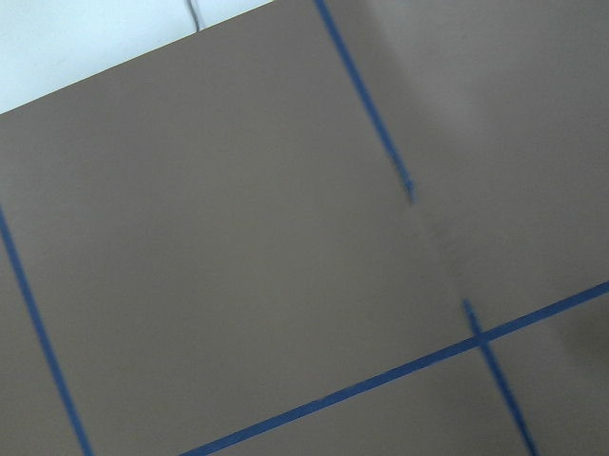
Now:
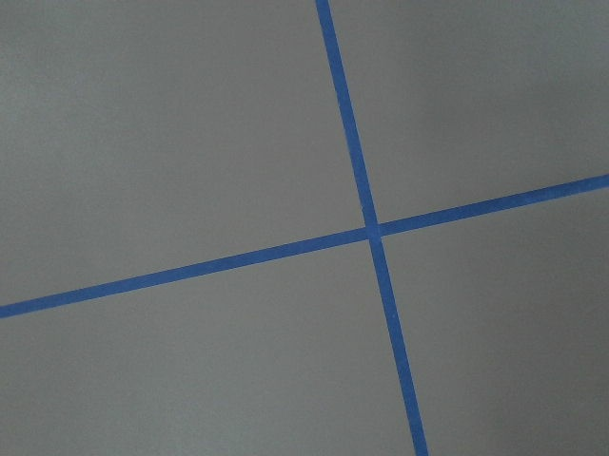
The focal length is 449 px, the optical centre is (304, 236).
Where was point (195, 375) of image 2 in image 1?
out of view
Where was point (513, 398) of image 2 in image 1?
out of view
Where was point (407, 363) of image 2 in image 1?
out of view
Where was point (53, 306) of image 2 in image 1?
out of view
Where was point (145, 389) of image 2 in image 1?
out of view
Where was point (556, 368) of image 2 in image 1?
out of view
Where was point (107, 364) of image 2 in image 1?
out of view
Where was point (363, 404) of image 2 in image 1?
out of view
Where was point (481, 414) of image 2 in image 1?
out of view
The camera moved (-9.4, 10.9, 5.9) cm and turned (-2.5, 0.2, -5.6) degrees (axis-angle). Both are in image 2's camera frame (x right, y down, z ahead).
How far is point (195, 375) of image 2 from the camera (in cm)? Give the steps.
Match in image 1: out of view, so can't triangulate
Estimated depth ~ 36.7 cm
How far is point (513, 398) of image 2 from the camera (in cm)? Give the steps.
Match in image 1: out of view, so can't triangulate
Estimated depth ~ 35.1 cm
